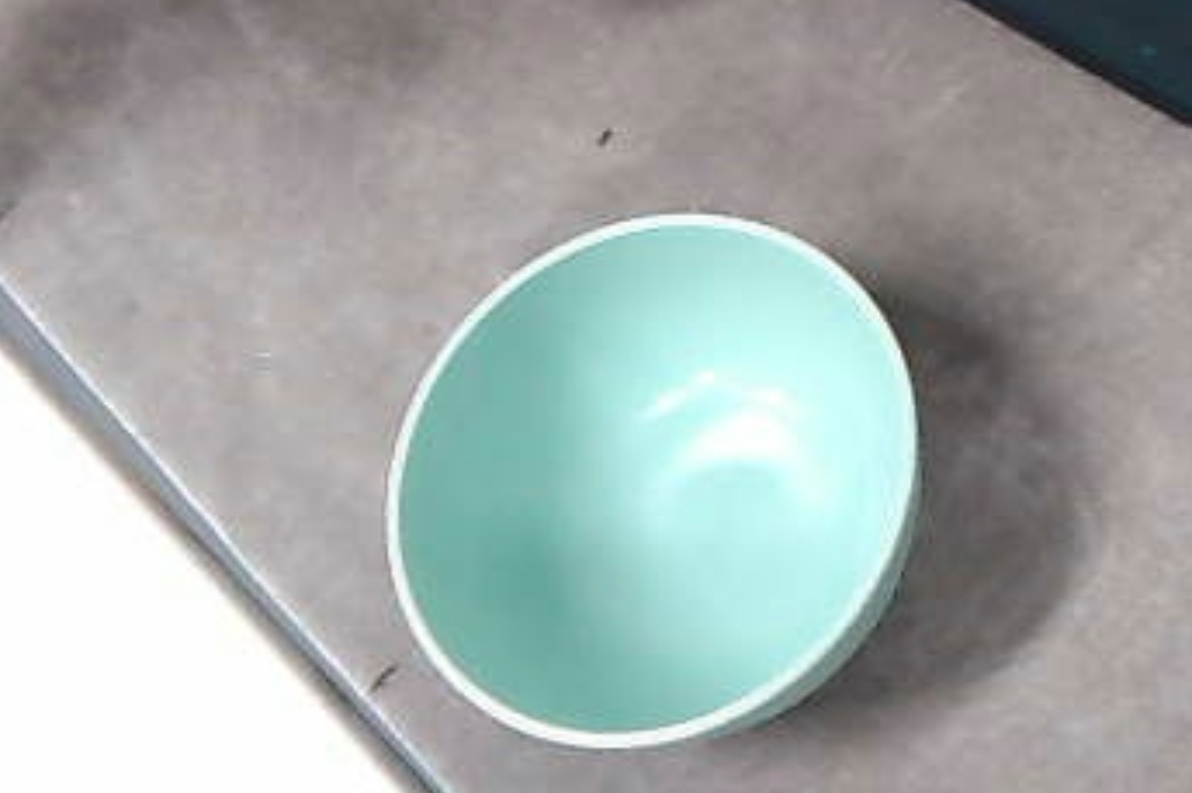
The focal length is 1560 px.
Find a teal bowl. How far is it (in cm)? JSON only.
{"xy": [656, 451], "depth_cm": 38.9}
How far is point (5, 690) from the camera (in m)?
0.438
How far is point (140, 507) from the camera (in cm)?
44.6
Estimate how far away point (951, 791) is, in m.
0.343
